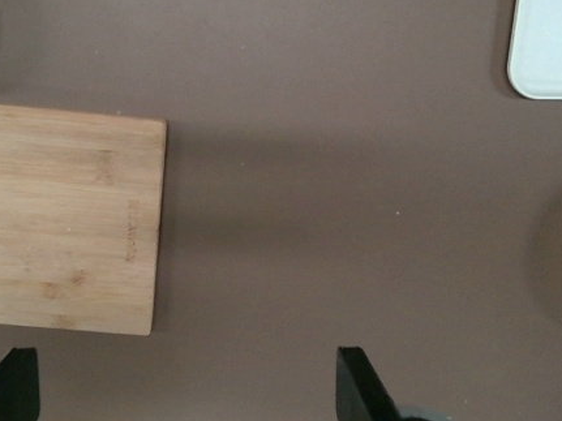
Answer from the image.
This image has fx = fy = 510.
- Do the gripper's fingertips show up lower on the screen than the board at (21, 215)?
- Yes
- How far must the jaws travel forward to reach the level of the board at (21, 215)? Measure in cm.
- 35.0 centimetres
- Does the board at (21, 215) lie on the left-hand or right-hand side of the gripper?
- Left
